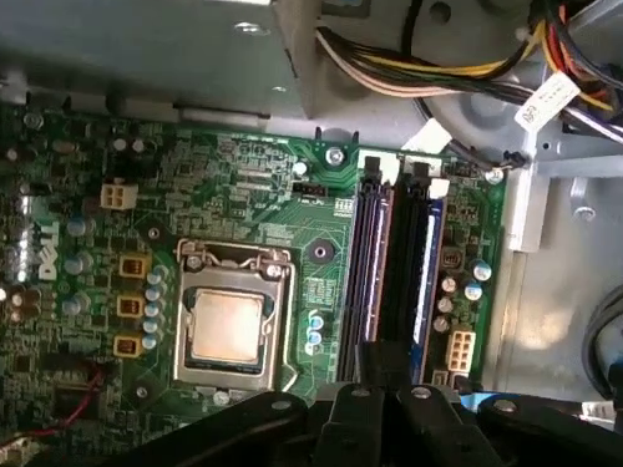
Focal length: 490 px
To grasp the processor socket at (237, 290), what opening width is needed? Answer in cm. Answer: 5.0
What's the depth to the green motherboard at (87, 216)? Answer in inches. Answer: 8.6
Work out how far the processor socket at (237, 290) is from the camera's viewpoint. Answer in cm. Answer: 22.0
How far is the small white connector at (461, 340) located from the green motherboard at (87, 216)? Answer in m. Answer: 0.175
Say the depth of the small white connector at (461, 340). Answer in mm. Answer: 218
